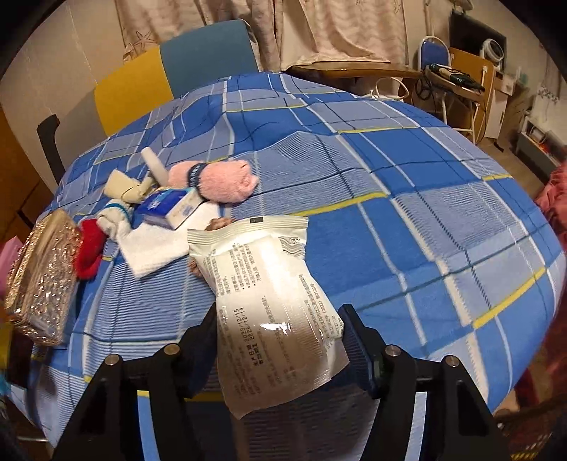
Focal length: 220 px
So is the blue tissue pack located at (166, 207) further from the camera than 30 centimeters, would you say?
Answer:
no
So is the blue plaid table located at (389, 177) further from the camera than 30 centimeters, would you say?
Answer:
no
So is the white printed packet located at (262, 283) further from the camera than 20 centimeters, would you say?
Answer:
no
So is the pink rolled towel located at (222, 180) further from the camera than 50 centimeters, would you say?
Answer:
no
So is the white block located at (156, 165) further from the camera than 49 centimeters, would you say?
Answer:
no
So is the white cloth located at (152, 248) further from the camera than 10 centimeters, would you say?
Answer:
yes
